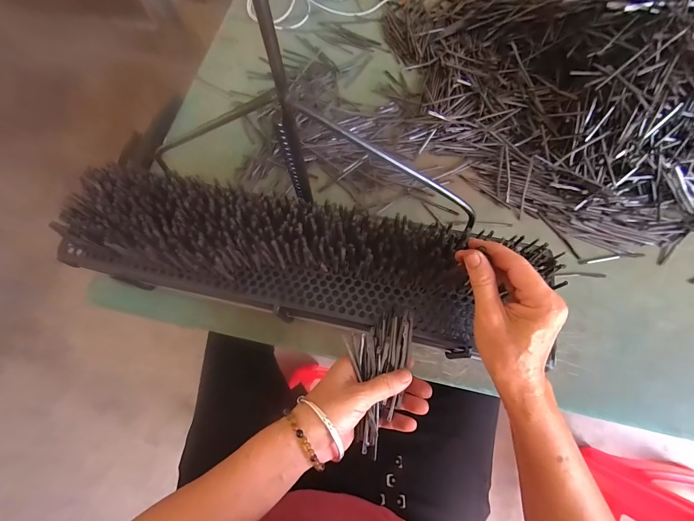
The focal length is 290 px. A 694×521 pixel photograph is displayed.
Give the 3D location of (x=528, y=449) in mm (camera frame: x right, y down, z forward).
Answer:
(151, 157, 243)

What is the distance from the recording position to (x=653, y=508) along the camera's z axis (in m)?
0.659

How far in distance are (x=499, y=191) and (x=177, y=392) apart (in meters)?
1.030

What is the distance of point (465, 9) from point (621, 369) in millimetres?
683

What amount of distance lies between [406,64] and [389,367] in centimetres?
56.2

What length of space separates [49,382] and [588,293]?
1.538m

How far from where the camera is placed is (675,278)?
16.74 inches

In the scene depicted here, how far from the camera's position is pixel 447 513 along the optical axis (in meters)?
0.371

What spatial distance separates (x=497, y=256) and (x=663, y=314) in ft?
1.169

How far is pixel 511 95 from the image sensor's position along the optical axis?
1.667 feet

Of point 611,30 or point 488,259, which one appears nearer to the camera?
point 488,259

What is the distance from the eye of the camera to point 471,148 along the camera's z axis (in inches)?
19.66

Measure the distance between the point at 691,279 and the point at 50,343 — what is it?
163.3 centimetres

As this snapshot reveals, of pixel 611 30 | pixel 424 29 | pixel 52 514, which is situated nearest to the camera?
pixel 611 30

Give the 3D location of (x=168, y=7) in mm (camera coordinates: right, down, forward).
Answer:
(-769, -1086, 1260)

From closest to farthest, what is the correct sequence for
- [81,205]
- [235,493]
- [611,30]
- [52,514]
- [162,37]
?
1. [235,493]
2. [81,205]
3. [611,30]
4. [52,514]
5. [162,37]

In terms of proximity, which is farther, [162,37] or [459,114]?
[162,37]

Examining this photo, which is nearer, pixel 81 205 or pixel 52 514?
pixel 81 205

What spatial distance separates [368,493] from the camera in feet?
1.214

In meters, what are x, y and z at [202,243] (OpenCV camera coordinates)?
(-0.164, -0.019, 0.331)

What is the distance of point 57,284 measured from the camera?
1097 mm

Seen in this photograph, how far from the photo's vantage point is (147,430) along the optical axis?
87.4 cm

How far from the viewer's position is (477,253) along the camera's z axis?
0.254 metres
